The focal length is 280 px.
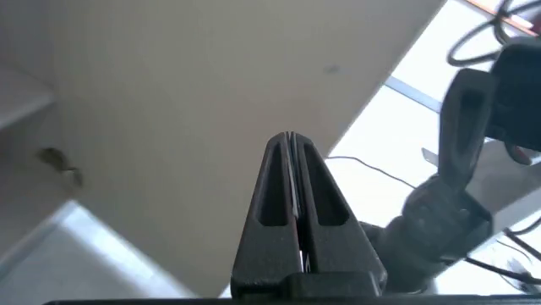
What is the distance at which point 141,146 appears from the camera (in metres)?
0.464

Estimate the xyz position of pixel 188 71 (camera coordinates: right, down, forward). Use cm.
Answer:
(-10.8, -11.1, 36.6)

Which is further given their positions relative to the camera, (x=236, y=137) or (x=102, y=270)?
(x=102, y=270)

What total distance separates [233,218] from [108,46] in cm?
36.6

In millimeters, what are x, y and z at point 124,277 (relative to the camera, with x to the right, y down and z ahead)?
(-340, 287, 644)

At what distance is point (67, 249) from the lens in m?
0.633

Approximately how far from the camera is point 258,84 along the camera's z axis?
0.368 m

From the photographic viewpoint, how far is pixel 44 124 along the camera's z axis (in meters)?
0.456

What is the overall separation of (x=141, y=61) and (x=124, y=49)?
2.4 cm

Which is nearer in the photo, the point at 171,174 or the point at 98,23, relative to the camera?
the point at 98,23

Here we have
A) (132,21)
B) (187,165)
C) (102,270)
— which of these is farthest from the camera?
(102,270)

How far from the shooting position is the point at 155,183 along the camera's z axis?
1.712 feet

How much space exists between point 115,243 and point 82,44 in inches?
20.12

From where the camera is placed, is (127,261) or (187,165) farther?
(127,261)

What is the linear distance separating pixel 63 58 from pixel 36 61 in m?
0.045

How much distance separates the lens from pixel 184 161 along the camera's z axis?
0.477 meters

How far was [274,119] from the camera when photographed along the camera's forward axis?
15.74 inches

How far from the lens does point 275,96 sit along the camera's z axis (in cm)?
37.7

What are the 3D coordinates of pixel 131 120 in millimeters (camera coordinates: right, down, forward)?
(-215, -54, 429)

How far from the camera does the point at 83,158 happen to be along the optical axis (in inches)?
19.48

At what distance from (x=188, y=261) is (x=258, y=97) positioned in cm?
49.6

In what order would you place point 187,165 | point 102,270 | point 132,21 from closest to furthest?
point 132,21 → point 187,165 → point 102,270

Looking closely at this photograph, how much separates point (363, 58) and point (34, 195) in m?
0.672
